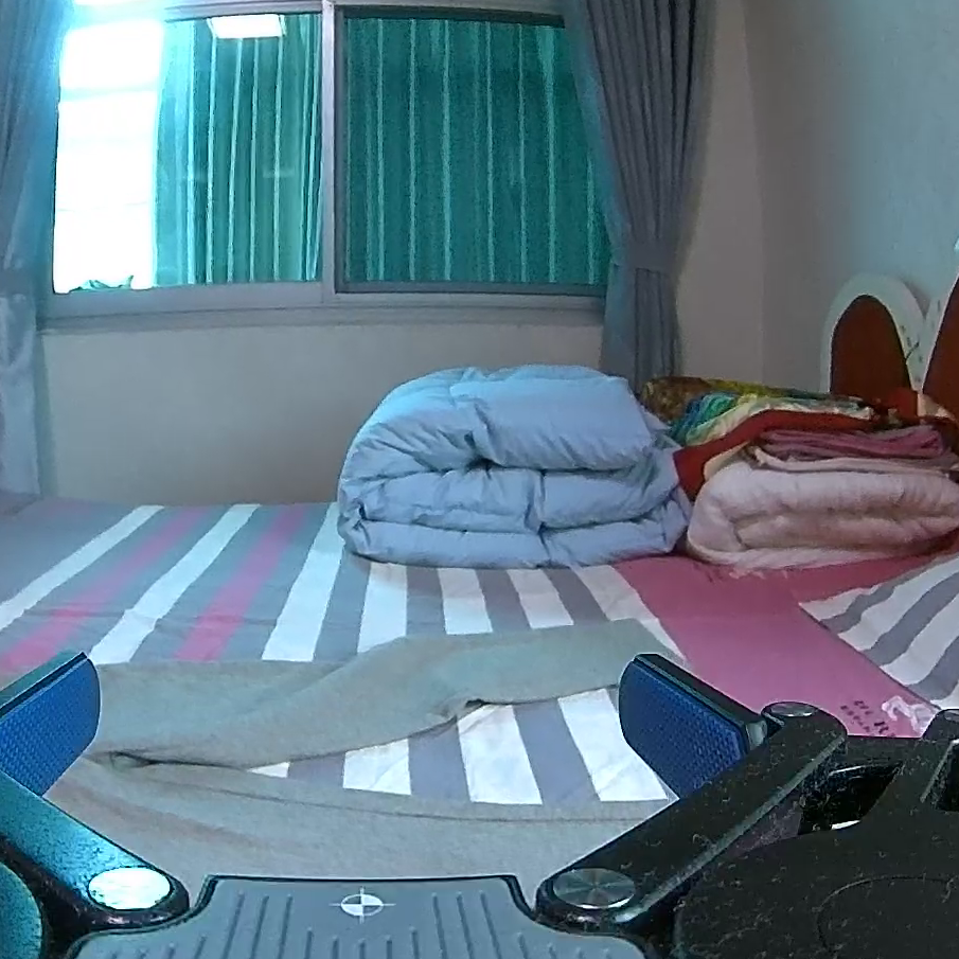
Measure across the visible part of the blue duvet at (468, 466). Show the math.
True size ≈ 51.2 cm
Edge pixels: (343, 466), (672, 466)
Apparent size = 672 - 343 = 329 px
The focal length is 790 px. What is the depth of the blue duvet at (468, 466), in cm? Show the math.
Depth = focal length · true size / apparent size = 790 · 51.2 / 329 = 122.9 cm
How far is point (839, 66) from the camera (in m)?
1.390
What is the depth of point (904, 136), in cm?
120.6
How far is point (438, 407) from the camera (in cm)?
119.4
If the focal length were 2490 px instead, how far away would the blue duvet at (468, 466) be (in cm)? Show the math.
Depth = focal length · true size / apparent size = 2490 · 51.2 / 329 = 387.5 cm
